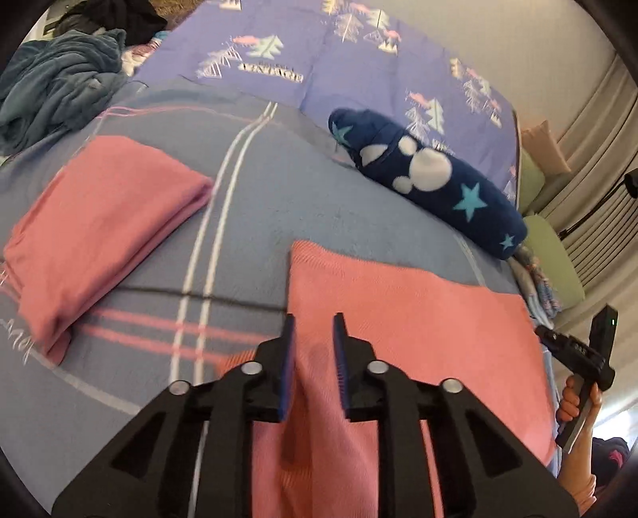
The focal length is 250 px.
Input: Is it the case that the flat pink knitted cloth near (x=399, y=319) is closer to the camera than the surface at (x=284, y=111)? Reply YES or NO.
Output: YES
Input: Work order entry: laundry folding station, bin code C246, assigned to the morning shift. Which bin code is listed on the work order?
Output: Bin code C246
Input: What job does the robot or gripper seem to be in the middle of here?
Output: It seems to be folding clothes or cloths laid out on a bed.
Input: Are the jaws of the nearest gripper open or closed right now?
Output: They're open.
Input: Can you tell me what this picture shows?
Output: A black two-jawed gripper reaches over a bed with pink cloths, a rolled navy star-print fabric and a purple patterned pillow, while a hand at the right holds another black gripper-like device.
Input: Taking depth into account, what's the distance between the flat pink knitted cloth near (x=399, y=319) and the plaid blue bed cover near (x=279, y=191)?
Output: about 143 millimeters
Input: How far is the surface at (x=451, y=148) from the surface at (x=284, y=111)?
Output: about 584 millimeters
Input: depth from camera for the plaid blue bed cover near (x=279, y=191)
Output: about 208 millimeters
